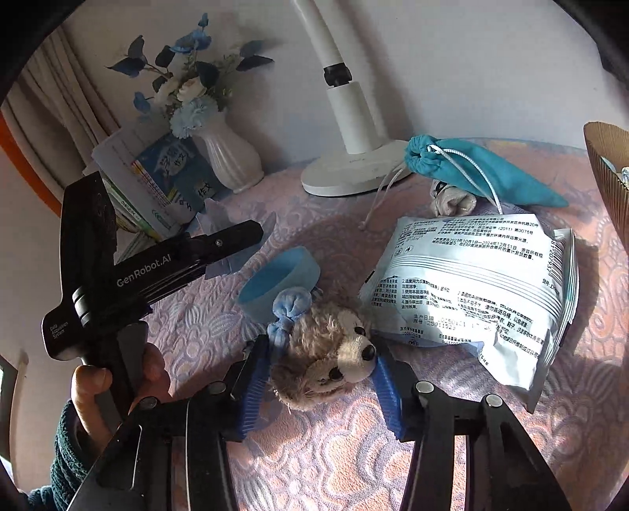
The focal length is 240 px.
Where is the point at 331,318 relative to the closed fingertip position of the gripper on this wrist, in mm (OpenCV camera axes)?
(6, -17, -12)

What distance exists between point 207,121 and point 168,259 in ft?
1.163

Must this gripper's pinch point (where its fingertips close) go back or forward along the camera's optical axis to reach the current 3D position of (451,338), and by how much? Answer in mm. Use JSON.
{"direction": "back", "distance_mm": 26}

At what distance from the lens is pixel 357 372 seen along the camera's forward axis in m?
0.104

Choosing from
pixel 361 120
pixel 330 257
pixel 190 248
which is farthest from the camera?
pixel 361 120

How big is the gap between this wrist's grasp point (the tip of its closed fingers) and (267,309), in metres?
0.046

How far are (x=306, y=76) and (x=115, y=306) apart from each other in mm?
398

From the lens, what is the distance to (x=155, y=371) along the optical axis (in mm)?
125

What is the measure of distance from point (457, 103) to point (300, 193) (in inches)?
10.72

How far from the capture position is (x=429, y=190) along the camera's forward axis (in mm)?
209

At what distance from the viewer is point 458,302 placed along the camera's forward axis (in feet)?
0.304

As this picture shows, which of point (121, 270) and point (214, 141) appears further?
point (214, 141)

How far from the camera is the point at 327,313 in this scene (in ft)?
0.394

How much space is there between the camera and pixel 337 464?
0.340 feet

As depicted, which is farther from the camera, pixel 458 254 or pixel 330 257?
pixel 330 257

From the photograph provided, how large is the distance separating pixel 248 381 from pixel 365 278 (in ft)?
0.394

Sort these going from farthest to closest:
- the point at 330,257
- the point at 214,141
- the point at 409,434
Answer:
the point at 214,141
the point at 330,257
the point at 409,434

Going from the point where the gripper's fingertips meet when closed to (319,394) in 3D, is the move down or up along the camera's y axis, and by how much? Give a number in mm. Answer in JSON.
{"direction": "down", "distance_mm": 20}

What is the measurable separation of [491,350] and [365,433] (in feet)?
0.258

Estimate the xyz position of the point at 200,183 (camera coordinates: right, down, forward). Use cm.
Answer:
(-28.7, -23.5, 51.7)

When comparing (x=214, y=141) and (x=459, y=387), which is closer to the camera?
(x=459, y=387)

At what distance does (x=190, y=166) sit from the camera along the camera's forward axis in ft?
1.584

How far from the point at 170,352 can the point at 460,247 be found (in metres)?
0.271

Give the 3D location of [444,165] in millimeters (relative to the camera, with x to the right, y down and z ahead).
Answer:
(78, -70, 124)

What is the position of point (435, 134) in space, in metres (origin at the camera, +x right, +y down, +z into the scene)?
(0.182, -0.223, 0.295)

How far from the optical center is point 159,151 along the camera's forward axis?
0.401 meters

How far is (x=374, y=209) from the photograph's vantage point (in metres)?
0.225
